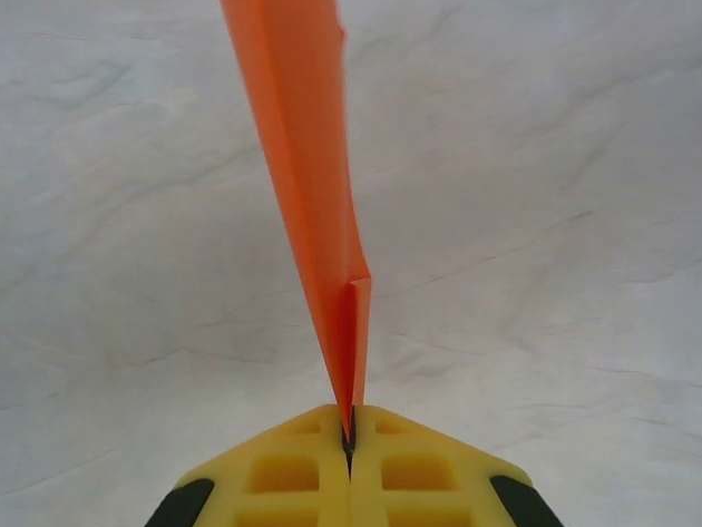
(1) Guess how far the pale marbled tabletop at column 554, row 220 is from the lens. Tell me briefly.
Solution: It's 26.3 cm away.
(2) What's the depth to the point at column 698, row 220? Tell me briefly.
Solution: 25.0 cm.
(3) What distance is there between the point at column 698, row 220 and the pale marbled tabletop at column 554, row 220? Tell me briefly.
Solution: Close to 7.8 cm.
